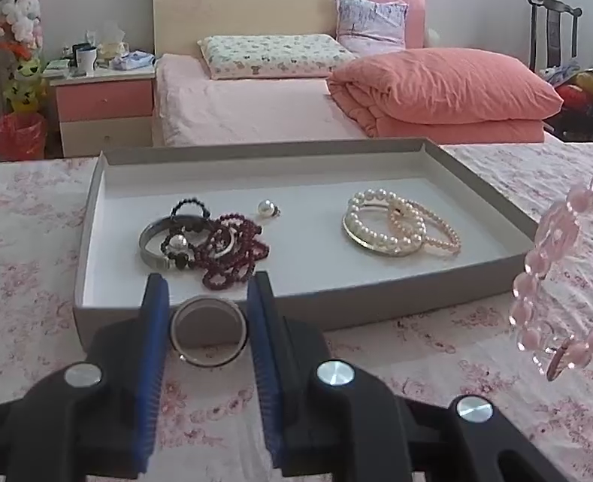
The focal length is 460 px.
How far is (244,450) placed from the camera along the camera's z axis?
197 mm

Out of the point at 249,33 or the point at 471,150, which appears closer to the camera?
the point at 471,150

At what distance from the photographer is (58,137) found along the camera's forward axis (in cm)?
191.5

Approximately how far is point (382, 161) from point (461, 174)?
0.083 meters

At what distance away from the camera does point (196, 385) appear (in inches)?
8.88

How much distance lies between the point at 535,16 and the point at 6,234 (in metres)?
2.761

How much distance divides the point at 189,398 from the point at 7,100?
2.116 m

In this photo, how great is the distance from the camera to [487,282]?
0.290 metres

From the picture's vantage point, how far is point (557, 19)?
219.0 cm

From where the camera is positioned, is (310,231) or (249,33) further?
(249,33)

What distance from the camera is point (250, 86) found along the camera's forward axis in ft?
5.577

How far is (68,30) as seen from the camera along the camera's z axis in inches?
73.31

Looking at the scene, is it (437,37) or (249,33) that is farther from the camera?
(437,37)

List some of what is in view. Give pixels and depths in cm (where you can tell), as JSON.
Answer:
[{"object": "pearl earring", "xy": [269, 207], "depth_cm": 36.4}, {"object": "small silver ring", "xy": [209, 350]}, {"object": "pink bead bracelet", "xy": [538, 279]}, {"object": "black bangle", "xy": [158, 245]}]

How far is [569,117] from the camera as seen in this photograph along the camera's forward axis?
81.07 inches

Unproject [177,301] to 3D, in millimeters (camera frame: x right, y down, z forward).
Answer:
(-71, 38, 274)

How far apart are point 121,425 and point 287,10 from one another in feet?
7.642

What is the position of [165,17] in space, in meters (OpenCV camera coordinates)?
(-0.591, -1.044, 1.921)
